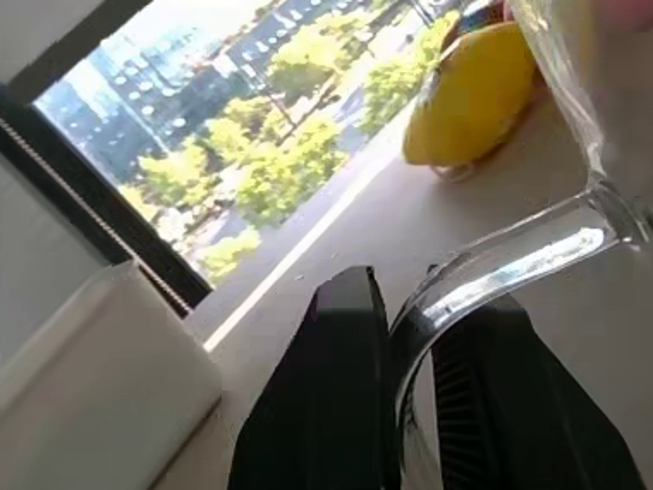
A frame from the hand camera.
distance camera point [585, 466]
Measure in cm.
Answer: 6.4 centimeters
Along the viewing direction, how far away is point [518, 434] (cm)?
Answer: 6.6 centimeters
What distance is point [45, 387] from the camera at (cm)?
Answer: 32.5 centimeters
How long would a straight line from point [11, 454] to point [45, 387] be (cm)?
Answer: 3.3 centimeters
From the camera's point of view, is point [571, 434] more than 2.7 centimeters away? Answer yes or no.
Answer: yes
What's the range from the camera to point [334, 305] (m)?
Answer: 0.081 meters
